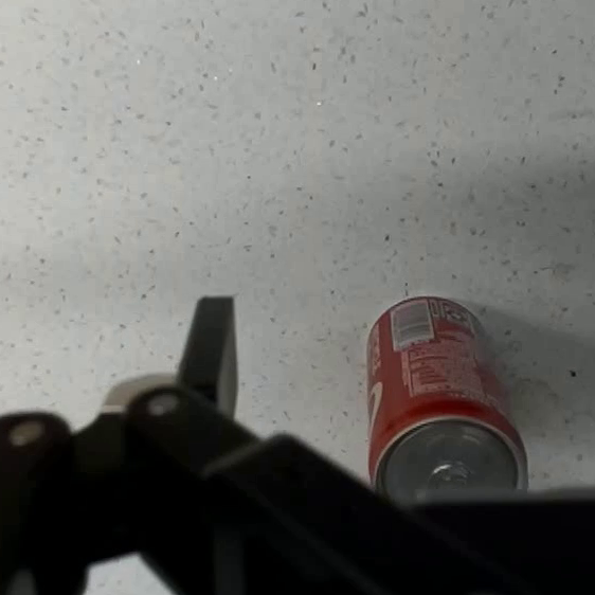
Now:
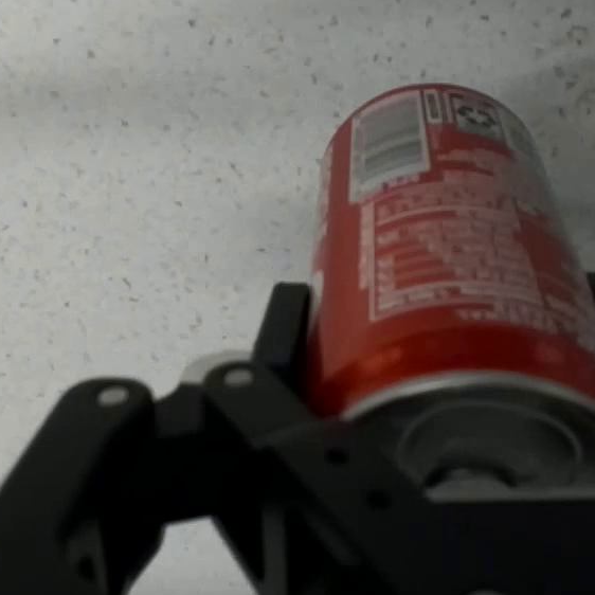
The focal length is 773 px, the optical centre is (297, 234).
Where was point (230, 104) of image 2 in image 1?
[290, 372]
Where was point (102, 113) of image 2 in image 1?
hidden
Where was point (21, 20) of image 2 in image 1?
[159, 310]
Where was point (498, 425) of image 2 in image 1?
moved
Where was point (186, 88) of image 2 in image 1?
[262, 360]
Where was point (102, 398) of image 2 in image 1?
on the gripper
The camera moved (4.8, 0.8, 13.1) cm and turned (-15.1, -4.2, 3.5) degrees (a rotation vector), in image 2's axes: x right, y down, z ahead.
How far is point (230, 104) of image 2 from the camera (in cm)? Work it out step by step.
Match in image 1: (290, 372)
Lens distortion: small
Without the rotation = (290, 372) rotated by (15.1, 4.2, -3.5) degrees = (349, 165)
Disparity in x = 349 - 230 = 119 px
Pixels from centre = 349 - 297 = 52 px
Depth = (focal length * move right - pixels from centre * move ahead) / disparity = (773 * 4.8 - 52 * 13.1) / 119 = (3710.4 - 681.2) / 119 = 3029.2 / 119 = 25.5 cm
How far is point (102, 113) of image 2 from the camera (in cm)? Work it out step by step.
Match in image 1: hidden, so can't triangulate
Estimated depth: about 26.2 cm
